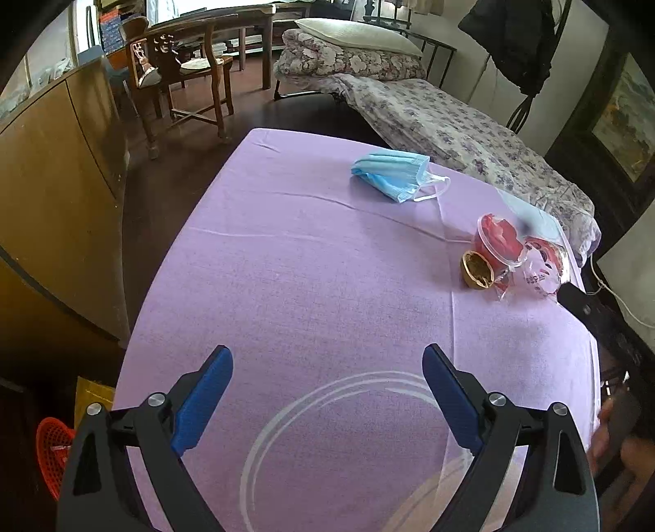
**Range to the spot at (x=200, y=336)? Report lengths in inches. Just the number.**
5.7

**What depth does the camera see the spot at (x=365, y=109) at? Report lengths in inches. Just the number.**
31.6

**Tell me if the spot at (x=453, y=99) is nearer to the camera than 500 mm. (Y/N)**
N

